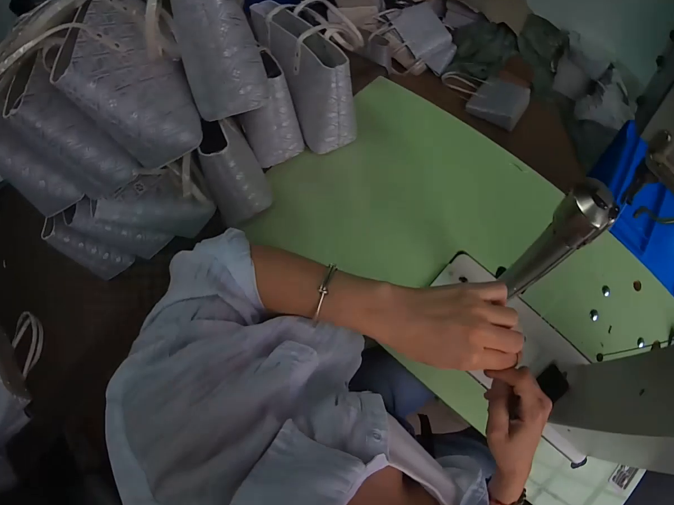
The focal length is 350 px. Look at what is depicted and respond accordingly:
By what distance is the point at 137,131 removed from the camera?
396 millimetres

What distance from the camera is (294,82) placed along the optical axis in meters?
0.677

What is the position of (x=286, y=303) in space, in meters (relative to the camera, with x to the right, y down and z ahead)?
(-0.048, 0.049, 0.325)

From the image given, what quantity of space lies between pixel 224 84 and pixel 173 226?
0.361m

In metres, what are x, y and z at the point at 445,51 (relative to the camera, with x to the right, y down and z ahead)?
(0.651, -1.166, 1.698)

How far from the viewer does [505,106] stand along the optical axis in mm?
1523

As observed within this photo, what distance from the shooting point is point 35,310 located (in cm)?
118.2

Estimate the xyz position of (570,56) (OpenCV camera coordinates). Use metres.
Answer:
(1.522, -1.221, 1.569)

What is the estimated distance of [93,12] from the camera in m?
0.313

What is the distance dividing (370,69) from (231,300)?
2.769ft

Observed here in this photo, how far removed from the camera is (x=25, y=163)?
35.8cm

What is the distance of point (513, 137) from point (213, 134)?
1.477 meters

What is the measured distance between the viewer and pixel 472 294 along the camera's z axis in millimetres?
279

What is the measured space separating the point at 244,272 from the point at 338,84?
0.427m

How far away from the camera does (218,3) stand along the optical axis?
30.6 centimetres

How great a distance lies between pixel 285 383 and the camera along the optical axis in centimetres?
25.8

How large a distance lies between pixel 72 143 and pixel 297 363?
425 mm

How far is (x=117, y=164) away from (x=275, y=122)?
0.329 metres
